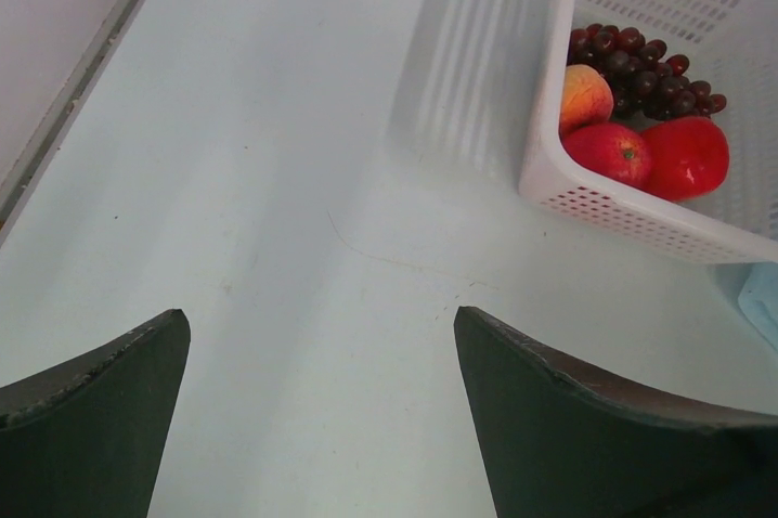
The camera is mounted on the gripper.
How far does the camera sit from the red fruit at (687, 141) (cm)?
39.7 cm.
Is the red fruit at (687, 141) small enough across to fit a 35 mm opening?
No
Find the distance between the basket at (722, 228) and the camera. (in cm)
Its depth is about 33.8 cm.
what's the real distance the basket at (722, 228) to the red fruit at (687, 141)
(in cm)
Roughly 10.1 cm in a straight line.
